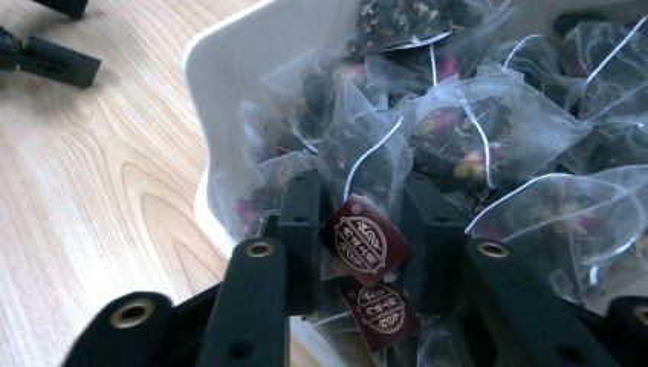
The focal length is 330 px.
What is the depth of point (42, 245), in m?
0.177
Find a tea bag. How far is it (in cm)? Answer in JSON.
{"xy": [570, 219], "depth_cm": 8.9}
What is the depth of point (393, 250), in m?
0.080
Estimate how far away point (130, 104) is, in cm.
23.3
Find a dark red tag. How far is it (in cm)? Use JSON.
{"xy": [362, 239], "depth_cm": 8.2}
